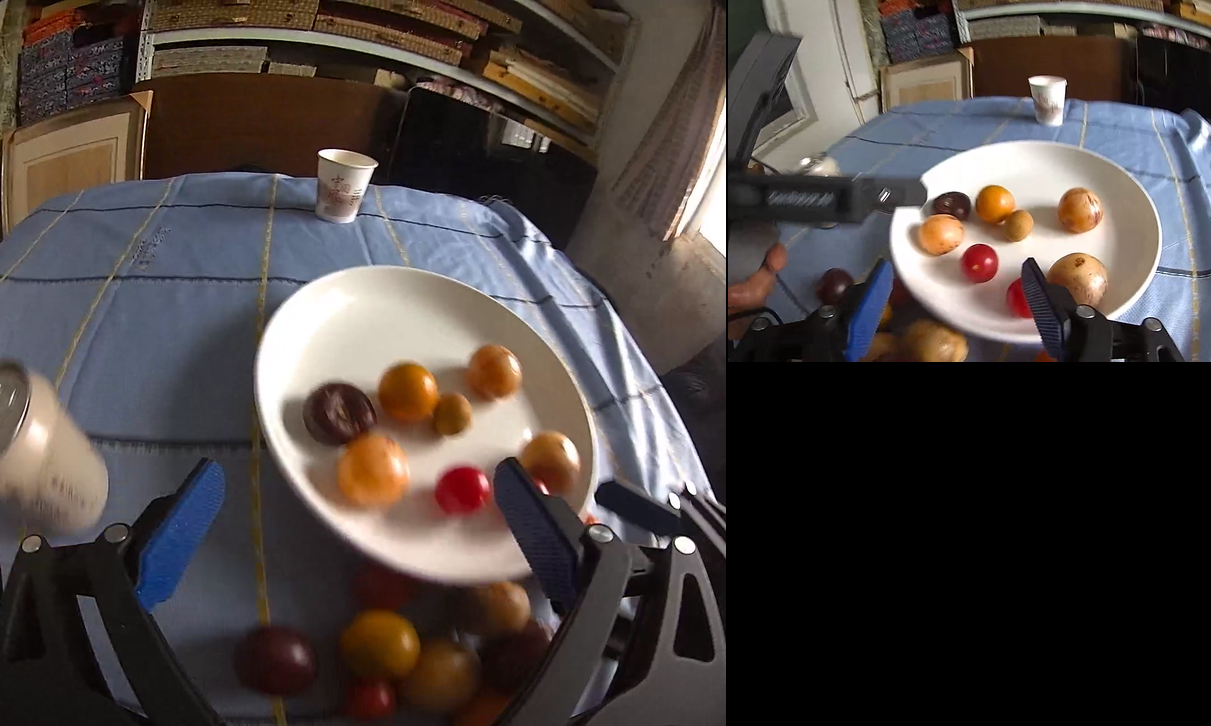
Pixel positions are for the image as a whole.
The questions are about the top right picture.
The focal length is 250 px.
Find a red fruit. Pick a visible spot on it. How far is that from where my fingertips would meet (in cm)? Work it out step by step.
Where the fingertips would meet: at (960, 268), depth: about 12.9 cm
Red fruit: at (979, 263), depth: about 18.1 cm
Ahead = object depth - fingertip depth = 18.1 - 12.9 = 5.2 cm
Right of the fingertips: about 1.4 cm
Down from the fingertips: about 1.1 cm
Distance = sqrt(ahead^2 + right^2 + down^2) = sqrt(5.2^2 + 1.4^2 + 1.1^2) = 5.5 cm
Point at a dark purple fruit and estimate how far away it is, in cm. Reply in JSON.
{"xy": [953, 206], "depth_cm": 25.1}
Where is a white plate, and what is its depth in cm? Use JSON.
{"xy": [1037, 166], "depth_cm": 30.5}
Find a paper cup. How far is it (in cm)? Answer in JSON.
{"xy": [1047, 99], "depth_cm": 40.7}
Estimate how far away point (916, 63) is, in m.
1.37
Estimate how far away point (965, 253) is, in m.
0.19
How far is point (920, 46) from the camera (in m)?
1.38
